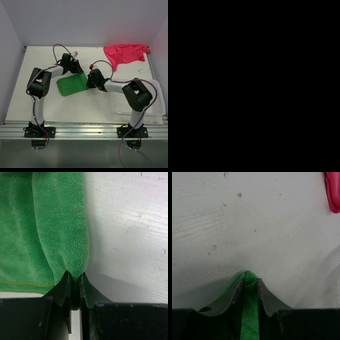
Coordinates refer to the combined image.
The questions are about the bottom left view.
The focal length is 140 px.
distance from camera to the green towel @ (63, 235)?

The range from the camera to the green towel @ (63, 235) is 13.4 cm.

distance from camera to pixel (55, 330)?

The range from the camera to pixel (55, 330) is 4.8 cm.

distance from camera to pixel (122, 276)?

The range from the camera to pixel (122, 276) is 14.8 cm.

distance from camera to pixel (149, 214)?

The range from the camera to pixel (149, 214) is 13.3 cm.

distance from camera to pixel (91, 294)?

The range from the camera to pixel (91, 294) is 8.7 cm.

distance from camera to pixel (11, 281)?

The range from the camera to pixel (11, 281) is 18.2 cm.

